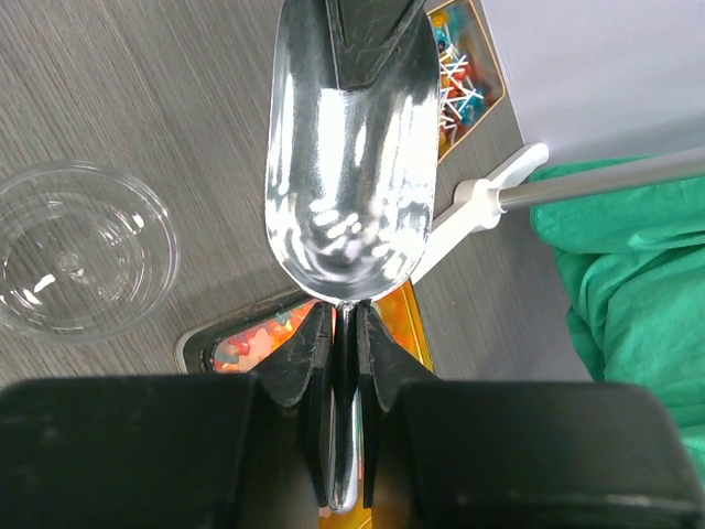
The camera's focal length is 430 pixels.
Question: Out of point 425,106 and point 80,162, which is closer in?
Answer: Point 425,106.

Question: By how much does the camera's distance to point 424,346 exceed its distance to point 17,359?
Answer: 13.2 centimetres.

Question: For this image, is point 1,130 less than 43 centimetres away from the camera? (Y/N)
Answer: Y.

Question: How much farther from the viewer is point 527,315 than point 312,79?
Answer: 42.7 centimetres.

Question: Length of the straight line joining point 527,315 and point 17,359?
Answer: 53.0 centimetres.

